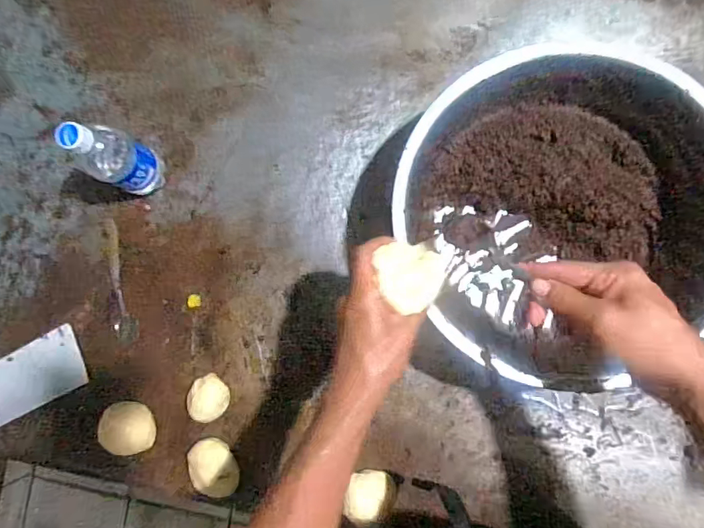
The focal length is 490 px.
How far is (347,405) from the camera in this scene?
41.1 cm

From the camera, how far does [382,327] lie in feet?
1.391

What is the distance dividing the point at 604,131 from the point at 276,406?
1.701ft

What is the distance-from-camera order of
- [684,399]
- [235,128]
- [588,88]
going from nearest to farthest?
1. [684,399]
2. [588,88]
3. [235,128]

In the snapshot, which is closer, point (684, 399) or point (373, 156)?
point (684, 399)

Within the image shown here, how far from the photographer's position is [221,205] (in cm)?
64.5

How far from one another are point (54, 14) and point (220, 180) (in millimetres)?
333

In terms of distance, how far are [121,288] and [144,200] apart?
123mm

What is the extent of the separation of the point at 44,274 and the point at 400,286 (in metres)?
0.528

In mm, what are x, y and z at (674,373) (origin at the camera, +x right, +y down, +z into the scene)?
(231, 78, 355)

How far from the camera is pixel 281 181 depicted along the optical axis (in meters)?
0.636

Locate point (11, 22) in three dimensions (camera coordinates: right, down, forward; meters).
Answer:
(-0.478, -0.338, 0.669)

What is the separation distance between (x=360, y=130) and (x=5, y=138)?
1.612 ft

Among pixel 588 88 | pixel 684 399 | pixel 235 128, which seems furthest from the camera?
pixel 235 128

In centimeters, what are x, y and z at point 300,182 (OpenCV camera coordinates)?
(-6.8, -10.7, 63.7)

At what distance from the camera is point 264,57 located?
2.129ft

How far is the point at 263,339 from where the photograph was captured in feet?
2.085

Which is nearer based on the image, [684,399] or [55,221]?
[684,399]

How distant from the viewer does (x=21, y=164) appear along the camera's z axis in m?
0.662

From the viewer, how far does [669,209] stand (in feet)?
1.853

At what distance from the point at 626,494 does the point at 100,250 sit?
29.18 inches

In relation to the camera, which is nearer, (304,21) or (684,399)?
(684,399)

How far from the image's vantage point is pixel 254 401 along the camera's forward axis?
0.631 m
